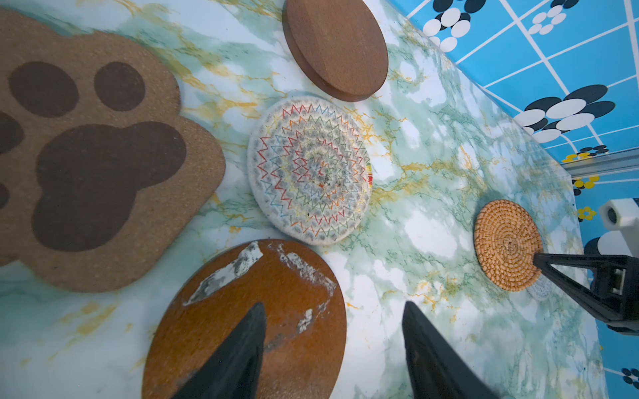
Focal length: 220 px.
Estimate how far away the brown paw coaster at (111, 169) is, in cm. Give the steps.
True size ≈ 12.0 cm
Edges: (112, 34), (112, 289)
Size in pixels = 289 − 34 = 255 px
Depth = focal length × true size ÷ size in pixels = 220 × 12.0 ÷ 255 = 10.4 cm
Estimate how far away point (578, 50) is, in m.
0.34
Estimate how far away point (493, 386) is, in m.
0.25
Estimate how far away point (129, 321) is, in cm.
10.7
